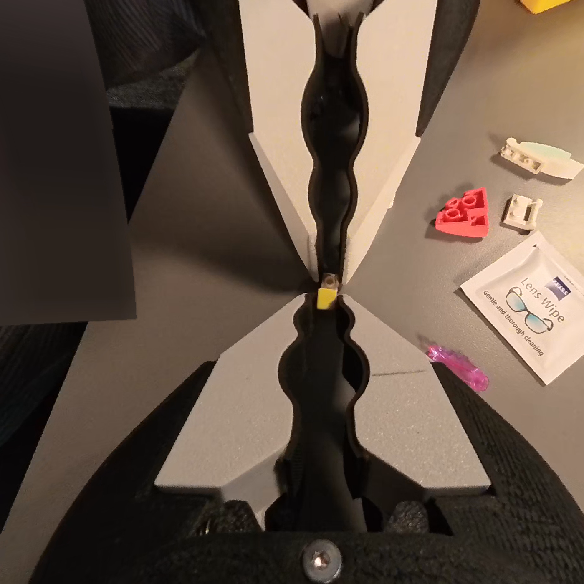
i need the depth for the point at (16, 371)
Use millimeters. 213 millimeters.
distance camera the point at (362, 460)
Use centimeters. 6.6 centimeters.
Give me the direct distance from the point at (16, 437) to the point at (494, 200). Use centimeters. 32.2 centimeters.
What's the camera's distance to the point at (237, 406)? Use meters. 0.081 meters.
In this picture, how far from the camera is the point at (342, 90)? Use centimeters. 18.5 centimeters.
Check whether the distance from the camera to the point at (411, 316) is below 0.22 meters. Yes.
